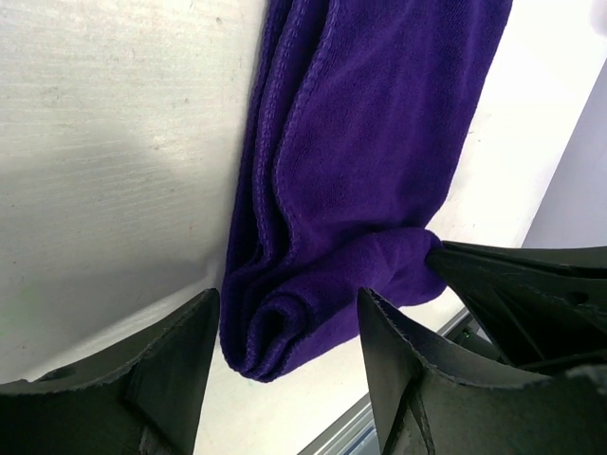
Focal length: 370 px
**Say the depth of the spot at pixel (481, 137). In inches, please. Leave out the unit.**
12.3

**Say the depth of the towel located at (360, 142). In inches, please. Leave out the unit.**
6.9

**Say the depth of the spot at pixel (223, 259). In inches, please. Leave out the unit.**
6.4

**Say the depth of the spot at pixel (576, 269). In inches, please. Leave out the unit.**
7.0

